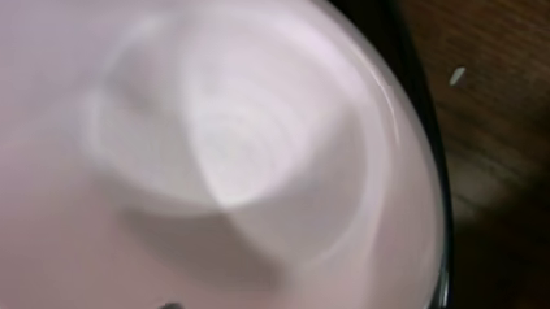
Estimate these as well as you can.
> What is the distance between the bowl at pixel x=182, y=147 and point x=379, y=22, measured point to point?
67 millimeters
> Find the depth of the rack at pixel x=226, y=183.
The camera can't see the rack from here.
